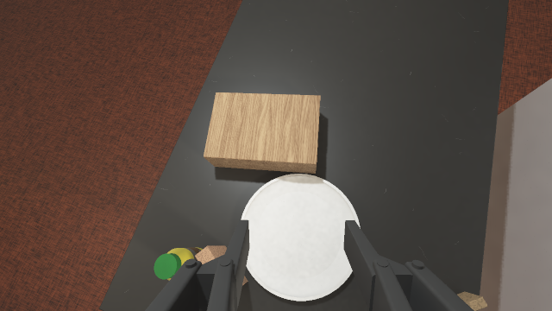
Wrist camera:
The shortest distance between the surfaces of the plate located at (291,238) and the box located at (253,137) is 0.5 cm.
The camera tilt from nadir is 20 degrees.
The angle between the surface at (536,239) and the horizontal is 90 degrees.
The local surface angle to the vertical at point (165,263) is 90 degrees.
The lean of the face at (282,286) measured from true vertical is 68 degrees.
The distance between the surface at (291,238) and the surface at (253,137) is 17.1 cm.
